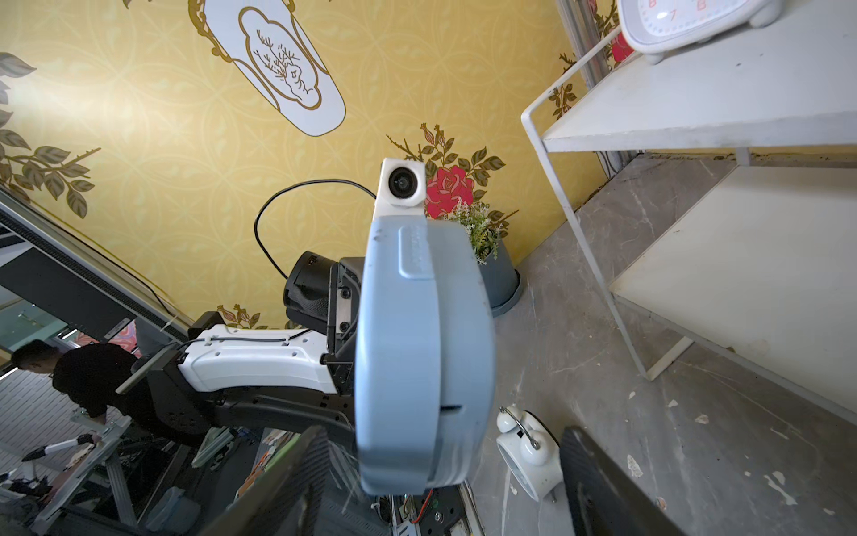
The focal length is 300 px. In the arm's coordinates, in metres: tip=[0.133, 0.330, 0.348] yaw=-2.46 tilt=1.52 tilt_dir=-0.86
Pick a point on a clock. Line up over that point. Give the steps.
Clock: pixel (662, 25)
Going straight down, the gripper lands at: (439, 441)
Offset right in the image ≈ 0.189 m
Offset up in the image ≈ 0.190 m
Image right, in the arm's axes = (cos(yaw), sin(yaw)) = (cos(-2.46), sin(-2.46)) = (-0.777, -0.630)
Image up, in the arm's axes = (-sin(yaw), cos(yaw)) = (0.630, -0.777)
Move = offset right * image right + offset up * image up = 0.189 * (-0.777, -0.630) + 0.190 * (0.630, -0.777) = (-0.027, -0.267) m
Goal = tip + move = (0.133, 0.330) + (-0.027, -0.267) = (0.106, 0.063) m
Distance to move = sqrt((-0.027)^2 + (-0.267)^2) = 0.268 m
Lined up before the move (within 0.02 m)? 0.268 >= 0.02, so no
